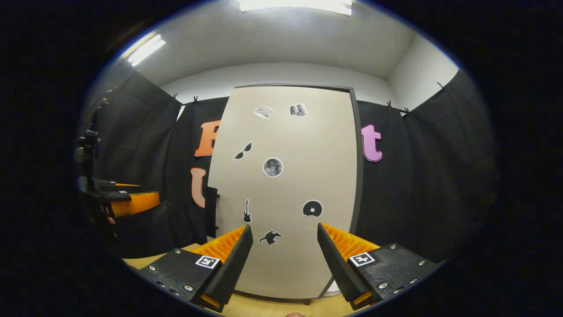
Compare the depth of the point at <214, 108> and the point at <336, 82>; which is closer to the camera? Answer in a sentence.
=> For the point at <214, 108> versus the point at <336, 82>, closer to the camera is the point at <214, 108>.
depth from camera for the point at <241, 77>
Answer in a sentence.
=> Seen from the camera, the point at <241, 77> lies at a depth of 1358 mm.
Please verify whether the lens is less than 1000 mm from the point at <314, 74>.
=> no
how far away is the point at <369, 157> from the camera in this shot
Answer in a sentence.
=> Seen from the camera, the point at <369, 157> lies at a depth of 818 mm.
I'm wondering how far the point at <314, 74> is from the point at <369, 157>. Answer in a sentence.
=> The distance separating the point at <369, 157> and the point at <314, 74> is roughly 1303 mm.
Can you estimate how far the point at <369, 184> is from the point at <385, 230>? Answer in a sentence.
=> The point at <385, 230> and the point at <369, 184> are 424 mm apart.
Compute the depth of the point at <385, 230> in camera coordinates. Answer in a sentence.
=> Measured from the camera, the point at <385, 230> is 669 mm away.
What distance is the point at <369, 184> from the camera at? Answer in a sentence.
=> The distance from the camera to the point at <369, 184> is 773 mm.
